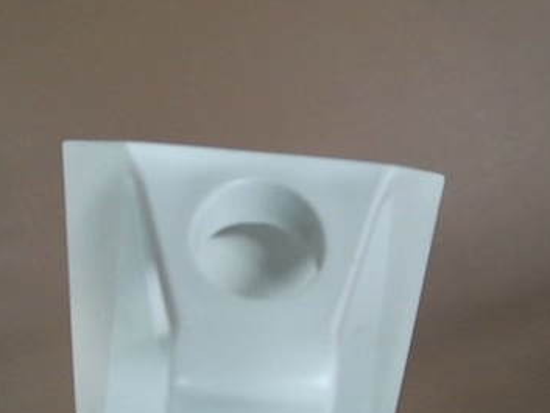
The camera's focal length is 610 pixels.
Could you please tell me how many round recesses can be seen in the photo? There is one round recess.
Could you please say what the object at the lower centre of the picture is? I can't be sure what it is, but it looks like a smooth, pale moulded piece with raised, angled sides and a circular hollow near its top.
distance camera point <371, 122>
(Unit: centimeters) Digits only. 57.6
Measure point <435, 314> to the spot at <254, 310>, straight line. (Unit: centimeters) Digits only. 50.1
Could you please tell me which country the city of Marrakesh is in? Marrakesh is in Morocco.
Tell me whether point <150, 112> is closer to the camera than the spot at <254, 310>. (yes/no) no
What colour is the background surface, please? Brown
